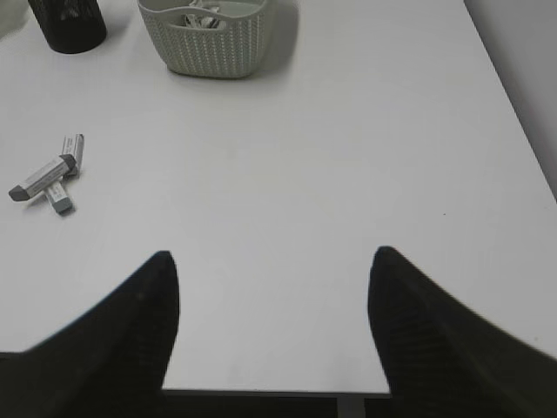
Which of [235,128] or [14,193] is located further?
[235,128]

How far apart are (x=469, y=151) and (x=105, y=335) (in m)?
0.445

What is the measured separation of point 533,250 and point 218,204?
11.32 inches

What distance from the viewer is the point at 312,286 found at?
359 millimetres

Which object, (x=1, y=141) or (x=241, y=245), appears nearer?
(x=241, y=245)

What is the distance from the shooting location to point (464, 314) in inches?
3.34

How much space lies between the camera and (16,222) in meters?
0.399

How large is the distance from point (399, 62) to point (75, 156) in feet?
1.302

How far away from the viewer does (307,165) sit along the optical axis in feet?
1.444

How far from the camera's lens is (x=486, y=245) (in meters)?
0.383

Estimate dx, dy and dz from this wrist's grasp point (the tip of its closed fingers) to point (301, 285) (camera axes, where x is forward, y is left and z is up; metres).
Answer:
(0.239, -0.019, -0.052)

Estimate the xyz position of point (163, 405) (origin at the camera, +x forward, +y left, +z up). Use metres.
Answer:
(0.321, 0.087, -0.158)

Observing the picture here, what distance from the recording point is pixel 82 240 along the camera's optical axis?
387 mm

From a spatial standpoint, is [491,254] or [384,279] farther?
[491,254]

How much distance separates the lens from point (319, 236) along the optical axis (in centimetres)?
38.8

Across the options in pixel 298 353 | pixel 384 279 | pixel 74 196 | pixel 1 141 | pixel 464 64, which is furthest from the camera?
pixel 464 64

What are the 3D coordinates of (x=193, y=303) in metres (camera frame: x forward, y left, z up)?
(0.350, 0.071, -0.090)

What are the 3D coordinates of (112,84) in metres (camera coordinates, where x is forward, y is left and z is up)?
(0.525, 0.205, 0.133)

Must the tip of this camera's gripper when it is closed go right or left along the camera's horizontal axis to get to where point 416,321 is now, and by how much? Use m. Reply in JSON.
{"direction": "right", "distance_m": 0.029}

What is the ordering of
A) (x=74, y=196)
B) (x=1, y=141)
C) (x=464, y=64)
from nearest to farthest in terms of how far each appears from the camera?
1. (x=74, y=196)
2. (x=1, y=141)
3. (x=464, y=64)

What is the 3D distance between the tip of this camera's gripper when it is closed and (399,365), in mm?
39

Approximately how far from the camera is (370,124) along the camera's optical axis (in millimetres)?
478

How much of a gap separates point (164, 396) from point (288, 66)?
15.56 inches

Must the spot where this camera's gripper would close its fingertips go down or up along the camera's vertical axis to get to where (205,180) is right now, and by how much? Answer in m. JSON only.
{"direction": "up", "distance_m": 0.038}

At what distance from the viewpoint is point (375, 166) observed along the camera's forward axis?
439 mm

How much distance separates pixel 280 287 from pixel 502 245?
20.2 centimetres

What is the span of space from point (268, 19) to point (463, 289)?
355 mm
